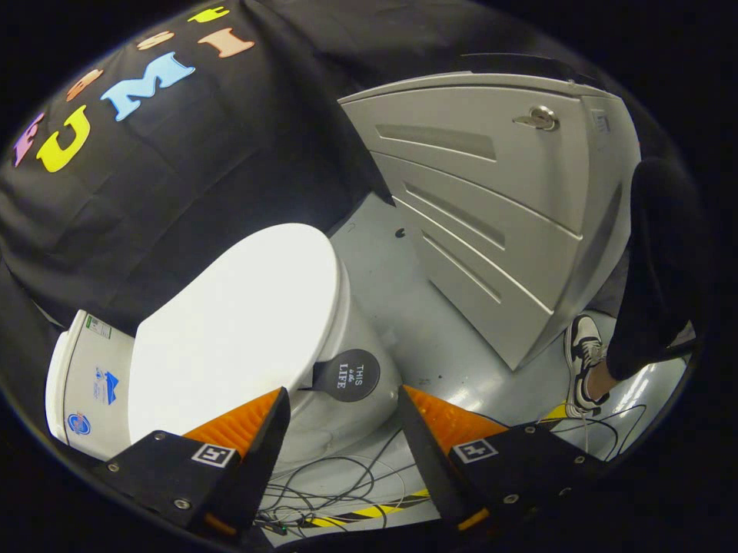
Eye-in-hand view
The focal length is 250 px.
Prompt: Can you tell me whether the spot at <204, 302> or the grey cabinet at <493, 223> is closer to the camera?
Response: grey cabinet at <493, 223>

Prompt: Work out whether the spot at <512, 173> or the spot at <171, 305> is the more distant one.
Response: spot at <171, 305>

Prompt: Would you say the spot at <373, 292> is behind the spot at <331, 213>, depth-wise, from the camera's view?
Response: No.

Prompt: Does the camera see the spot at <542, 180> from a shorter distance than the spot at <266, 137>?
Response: Yes.

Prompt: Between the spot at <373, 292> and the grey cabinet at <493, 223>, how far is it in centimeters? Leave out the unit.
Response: 60.3

